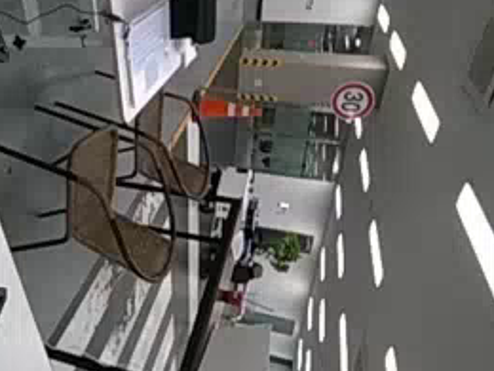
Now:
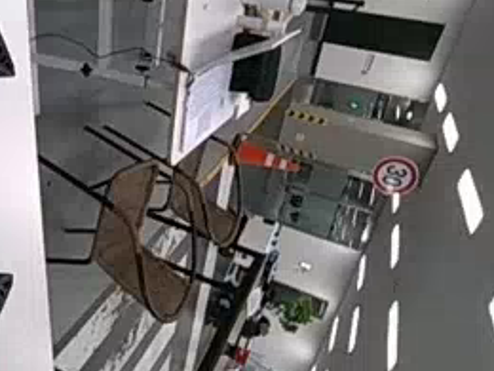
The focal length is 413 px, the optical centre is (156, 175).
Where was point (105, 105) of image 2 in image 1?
[53, 82]
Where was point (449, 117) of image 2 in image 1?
[394, 35]
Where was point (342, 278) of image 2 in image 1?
[322, 211]
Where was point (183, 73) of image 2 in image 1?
[117, 23]
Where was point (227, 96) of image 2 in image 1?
[169, 44]
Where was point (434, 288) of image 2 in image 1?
[405, 201]
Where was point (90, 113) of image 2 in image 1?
[38, 92]
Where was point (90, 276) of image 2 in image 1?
[75, 257]
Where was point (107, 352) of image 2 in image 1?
[109, 327]
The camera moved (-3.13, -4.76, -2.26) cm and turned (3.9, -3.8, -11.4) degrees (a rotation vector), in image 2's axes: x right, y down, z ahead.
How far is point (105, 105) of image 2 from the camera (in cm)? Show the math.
In image 1: (53, 82)
Lens distortion: small
With the camera's turn undone = (53, 82) rotated by (-3.9, 3.8, 11.4) degrees = (100, 97)
Parallax in y = 97 - 105 = -8 px, too small to triangulate
Depth by eye ≈ 214.6 cm
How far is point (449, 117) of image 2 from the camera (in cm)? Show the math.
In image 1: (394, 35)
Lens distortion: small
With the camera's turn undone = (394, 35) rotated by (-3.9, 3.8, 11.4) degrees = (449, 114)
Parallax in y = 114 - 117 = -3 px, too small to triangulate
Depth by eye ≈ 692.0 cm
